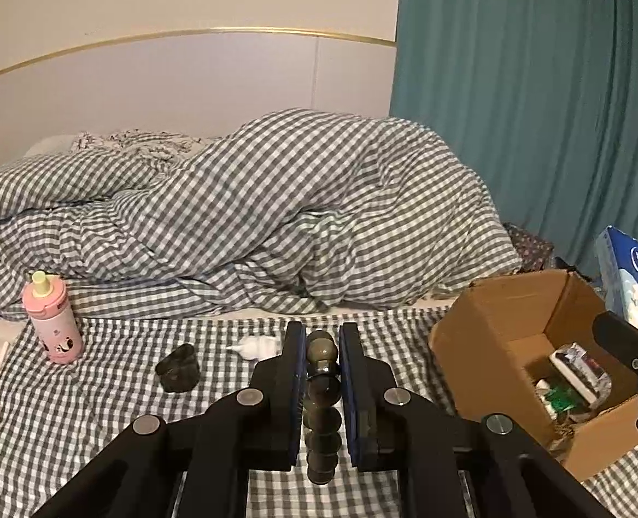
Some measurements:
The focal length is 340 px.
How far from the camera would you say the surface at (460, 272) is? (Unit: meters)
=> About 0.636 m from the camera.
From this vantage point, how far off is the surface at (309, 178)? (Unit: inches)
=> The depth is 20.8 in.
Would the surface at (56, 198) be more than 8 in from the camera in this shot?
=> Yes
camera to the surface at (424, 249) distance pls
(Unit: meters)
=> Looks like 0.586 m.
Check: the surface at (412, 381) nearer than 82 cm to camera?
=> Yes
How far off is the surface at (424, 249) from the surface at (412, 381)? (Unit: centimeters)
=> roughly 23.7 cm
